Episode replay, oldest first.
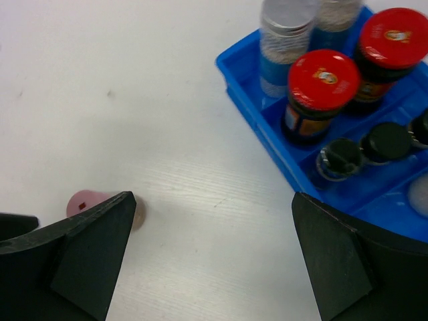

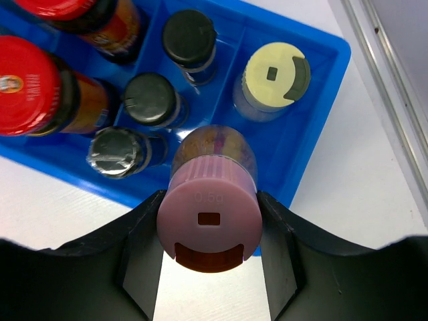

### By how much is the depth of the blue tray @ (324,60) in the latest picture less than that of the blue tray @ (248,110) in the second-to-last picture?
85 mm

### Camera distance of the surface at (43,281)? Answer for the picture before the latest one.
approximately 74 mm

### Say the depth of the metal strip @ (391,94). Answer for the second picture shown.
approximately 307 mm

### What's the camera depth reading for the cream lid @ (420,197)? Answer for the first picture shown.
approximately 311 mm

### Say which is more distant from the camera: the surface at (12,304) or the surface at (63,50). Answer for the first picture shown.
the surface at (63,50)

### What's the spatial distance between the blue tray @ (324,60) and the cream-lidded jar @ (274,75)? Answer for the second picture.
approximately 80 mm

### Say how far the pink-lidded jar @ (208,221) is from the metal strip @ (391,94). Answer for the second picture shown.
approximately 307 mm

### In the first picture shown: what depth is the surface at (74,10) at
approximately 530 mm

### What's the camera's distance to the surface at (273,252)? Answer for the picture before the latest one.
approximately 356 mm

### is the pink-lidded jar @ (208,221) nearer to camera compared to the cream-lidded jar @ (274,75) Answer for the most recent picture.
yes

